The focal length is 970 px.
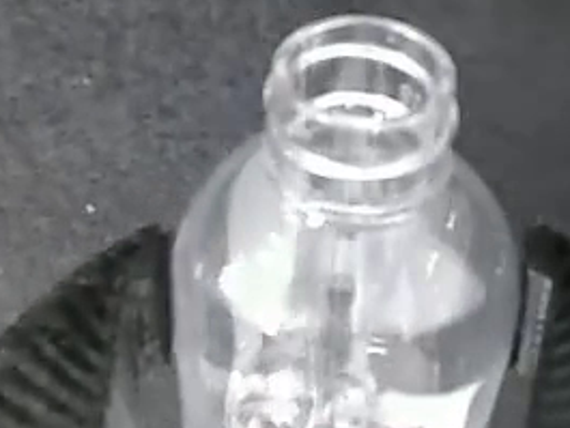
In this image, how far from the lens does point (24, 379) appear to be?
103 mm

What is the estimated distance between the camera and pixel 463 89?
138 millimetres

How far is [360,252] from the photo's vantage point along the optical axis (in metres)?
0.114

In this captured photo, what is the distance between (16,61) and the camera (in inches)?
5.75

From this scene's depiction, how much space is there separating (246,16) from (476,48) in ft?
0.106

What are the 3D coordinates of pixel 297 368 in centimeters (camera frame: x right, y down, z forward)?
(0.2, 1.8, 11.8)

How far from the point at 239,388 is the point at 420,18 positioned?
0.055m

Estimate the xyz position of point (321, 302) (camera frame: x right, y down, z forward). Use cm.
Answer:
(0.4, 1.0, 11.5)

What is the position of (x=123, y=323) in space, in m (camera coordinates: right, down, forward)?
(-0.018, 0.012, 0.113)

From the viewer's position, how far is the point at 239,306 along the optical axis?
118mm

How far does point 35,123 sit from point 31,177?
0.039 ft

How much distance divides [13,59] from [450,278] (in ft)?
0.242

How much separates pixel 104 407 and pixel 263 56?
5.9 centimetres

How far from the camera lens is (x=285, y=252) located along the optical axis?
11.5 cm

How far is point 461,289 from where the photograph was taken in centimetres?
11.8

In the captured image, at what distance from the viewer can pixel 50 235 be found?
0.171 meters

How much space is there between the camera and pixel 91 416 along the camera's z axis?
9.9 cm
